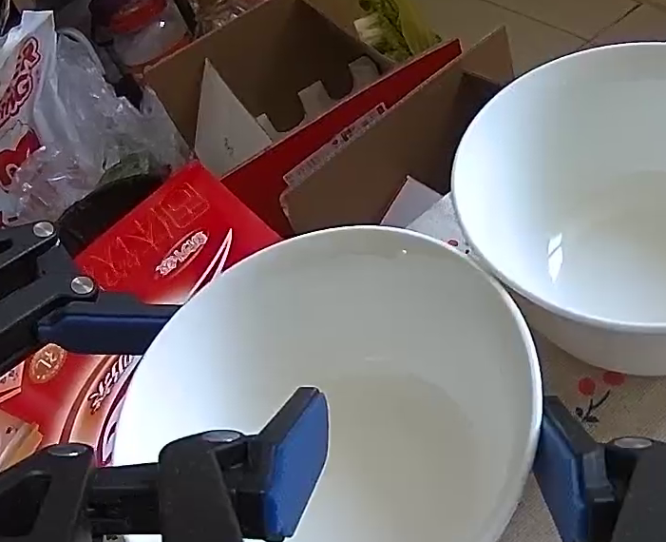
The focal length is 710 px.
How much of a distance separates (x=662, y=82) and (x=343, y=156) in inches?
17.82

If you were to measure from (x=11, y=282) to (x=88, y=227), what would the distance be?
77.0cm

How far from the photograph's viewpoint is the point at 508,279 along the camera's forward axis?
15.5cm

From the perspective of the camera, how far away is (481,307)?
0.532ft

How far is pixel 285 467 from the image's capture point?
0.108m

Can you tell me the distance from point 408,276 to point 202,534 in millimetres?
113

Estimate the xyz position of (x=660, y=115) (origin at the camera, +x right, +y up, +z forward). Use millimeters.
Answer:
(104, 50, 206)

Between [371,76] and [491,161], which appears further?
[371,76]

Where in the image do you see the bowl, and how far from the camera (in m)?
(349, 411), 0.186 m

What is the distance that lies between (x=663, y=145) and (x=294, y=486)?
0.168 metres

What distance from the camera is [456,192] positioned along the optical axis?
0.576 ft

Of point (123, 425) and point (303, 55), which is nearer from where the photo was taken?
point (123, 425)

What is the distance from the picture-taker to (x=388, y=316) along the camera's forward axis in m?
0.183

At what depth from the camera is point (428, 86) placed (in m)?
0.659

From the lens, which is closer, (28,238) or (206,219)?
(28,238)

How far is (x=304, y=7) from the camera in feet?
3.038

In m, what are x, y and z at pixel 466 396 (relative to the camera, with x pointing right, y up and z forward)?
(0.032, -0.031, 0.167)

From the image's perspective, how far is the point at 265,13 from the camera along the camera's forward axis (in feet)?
3.012
